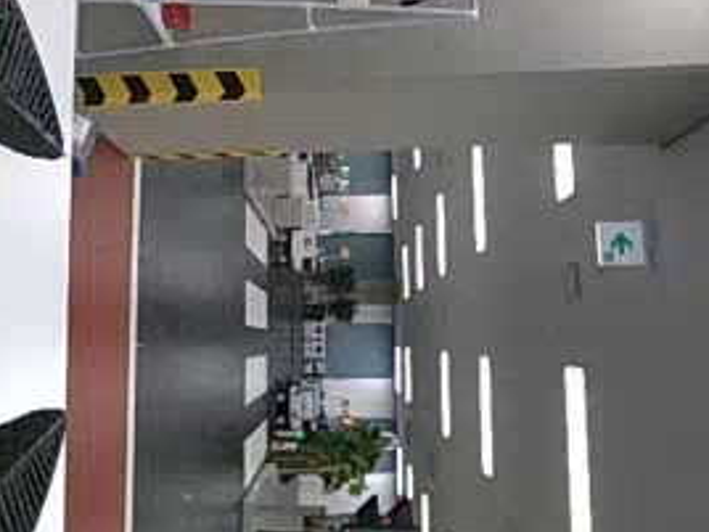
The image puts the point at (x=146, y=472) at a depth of 10.3 ft.
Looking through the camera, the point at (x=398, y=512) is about 21.1 ft away.
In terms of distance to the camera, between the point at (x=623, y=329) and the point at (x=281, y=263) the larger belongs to the point at (x=281, y=263).
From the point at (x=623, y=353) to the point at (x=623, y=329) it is 0.4 ft.
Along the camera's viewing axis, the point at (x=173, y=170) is 12.6 ft out.
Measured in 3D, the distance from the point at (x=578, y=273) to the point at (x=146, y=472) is 10.0 ft.
